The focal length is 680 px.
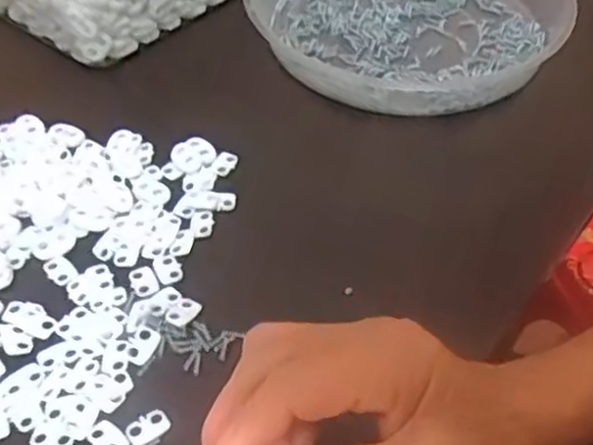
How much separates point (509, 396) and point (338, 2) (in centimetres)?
39.8

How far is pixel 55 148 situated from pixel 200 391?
19.2cm

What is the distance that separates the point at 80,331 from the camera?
13.75 inches

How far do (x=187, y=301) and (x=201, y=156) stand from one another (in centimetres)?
10.8

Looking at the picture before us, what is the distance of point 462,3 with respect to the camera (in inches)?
21.73

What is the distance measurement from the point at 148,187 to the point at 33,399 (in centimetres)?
13.8

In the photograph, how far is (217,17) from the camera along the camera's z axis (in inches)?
21.65

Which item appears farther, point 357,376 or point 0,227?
point 0,227

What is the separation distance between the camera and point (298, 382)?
22.5cm

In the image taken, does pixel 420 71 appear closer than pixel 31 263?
No

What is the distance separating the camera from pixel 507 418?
22.8 cm

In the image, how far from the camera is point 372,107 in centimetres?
46.2

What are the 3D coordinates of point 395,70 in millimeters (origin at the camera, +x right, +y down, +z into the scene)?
(71, -107, 487)

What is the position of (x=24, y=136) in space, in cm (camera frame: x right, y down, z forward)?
(-16.2, -5.0, 44.4)

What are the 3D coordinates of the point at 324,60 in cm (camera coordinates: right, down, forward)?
(2.2, -11.6, 50.5)

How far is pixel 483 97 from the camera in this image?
460mm

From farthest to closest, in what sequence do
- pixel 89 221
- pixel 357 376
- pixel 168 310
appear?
pixel 89 221, pixel 168 310, pixel 357 376

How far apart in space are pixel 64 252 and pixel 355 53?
0.25 metres

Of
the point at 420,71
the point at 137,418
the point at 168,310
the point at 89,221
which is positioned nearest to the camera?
the point at 137,418

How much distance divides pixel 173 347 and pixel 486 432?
0.562ft

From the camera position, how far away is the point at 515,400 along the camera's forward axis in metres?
0.23

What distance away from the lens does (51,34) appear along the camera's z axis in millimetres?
506

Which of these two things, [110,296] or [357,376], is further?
[110,296]
